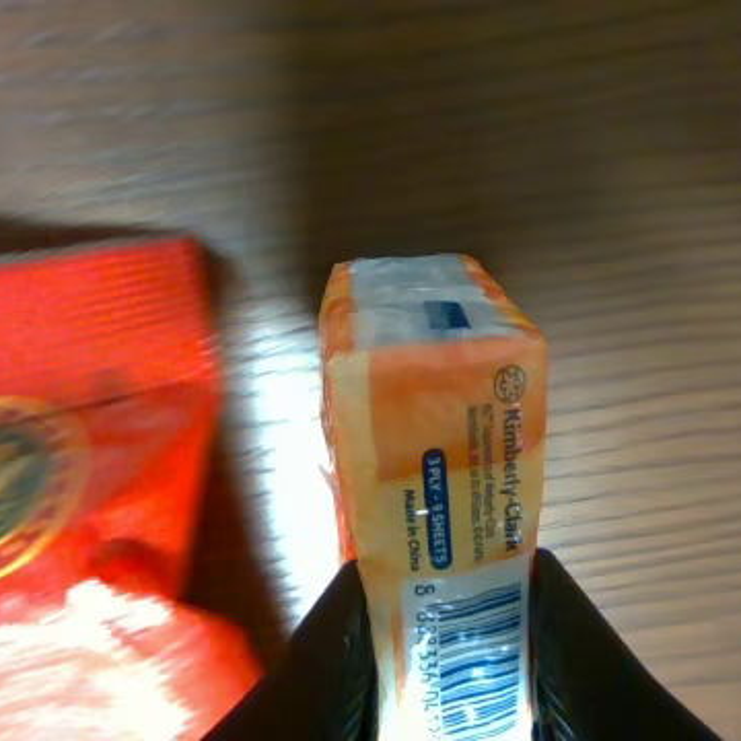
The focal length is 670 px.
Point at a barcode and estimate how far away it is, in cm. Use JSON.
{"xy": [478, 620], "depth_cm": 8.0}
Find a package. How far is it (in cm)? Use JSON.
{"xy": [433, 350], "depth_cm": 7.1}
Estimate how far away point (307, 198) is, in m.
0.114
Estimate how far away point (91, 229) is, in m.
0.113
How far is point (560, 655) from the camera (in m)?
0.067
